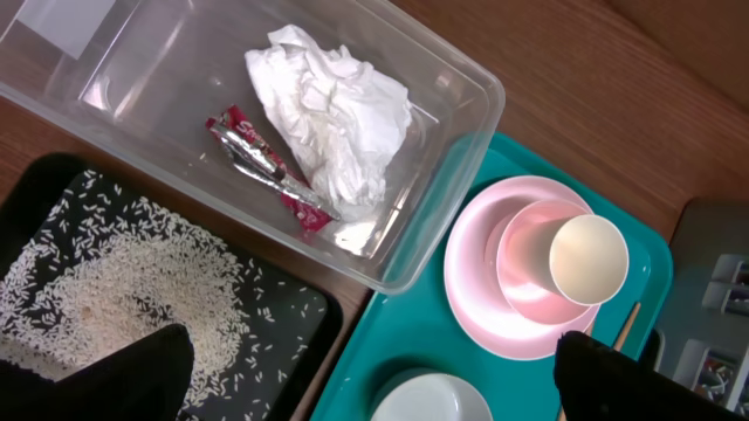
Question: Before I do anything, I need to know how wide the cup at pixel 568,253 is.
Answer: 7.0 centimetres

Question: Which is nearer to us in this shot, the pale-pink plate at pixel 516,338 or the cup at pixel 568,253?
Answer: the cup

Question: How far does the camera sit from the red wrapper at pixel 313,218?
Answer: 34.4 centimetres

